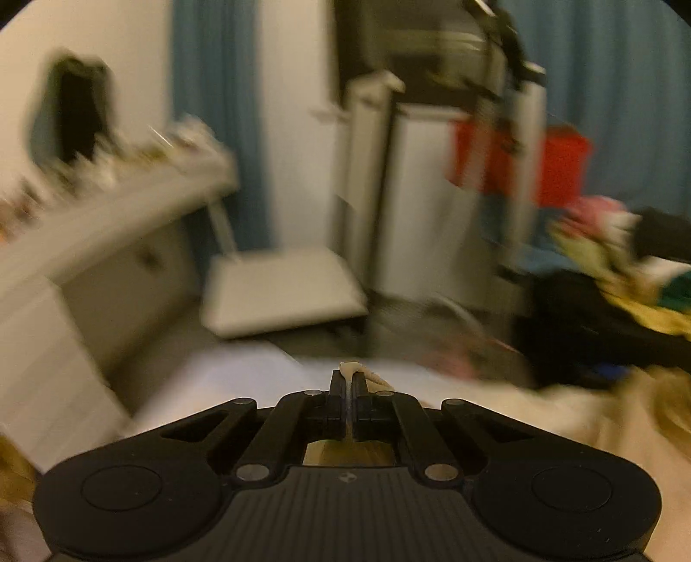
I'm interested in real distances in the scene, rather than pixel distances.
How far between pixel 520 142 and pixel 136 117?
1.529 meters

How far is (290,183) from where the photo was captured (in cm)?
141.3

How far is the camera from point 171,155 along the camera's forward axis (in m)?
0.906

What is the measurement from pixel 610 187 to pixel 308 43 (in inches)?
53.22

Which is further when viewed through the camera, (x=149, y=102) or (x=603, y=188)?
(x=149, y=102)

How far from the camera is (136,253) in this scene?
1.274m

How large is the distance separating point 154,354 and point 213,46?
1470 millimetres

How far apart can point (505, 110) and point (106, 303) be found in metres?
1.561

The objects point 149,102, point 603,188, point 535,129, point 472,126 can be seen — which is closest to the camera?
point 535,129

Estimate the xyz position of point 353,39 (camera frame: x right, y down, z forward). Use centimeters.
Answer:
(1.8, -114.4, 107.9)

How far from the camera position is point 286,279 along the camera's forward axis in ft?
2.724

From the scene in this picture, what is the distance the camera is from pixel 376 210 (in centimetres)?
70.4

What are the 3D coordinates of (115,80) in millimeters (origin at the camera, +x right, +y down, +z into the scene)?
(-1018, -962, 875)

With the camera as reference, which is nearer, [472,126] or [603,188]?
[472,126]

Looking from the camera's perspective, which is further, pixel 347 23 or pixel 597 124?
pixel 347 23

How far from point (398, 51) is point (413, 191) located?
645mm

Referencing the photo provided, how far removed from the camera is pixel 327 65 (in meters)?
1.096

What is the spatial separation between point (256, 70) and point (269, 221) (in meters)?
0.733

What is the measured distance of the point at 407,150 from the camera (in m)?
1.149

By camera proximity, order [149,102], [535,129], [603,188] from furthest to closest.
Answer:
[149,102] → [603,188] → [535,129]

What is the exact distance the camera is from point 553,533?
0.038 meters

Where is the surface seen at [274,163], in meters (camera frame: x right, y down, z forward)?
(-0.349, -0.637, 1.382)

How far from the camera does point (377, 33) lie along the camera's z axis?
1.045 m
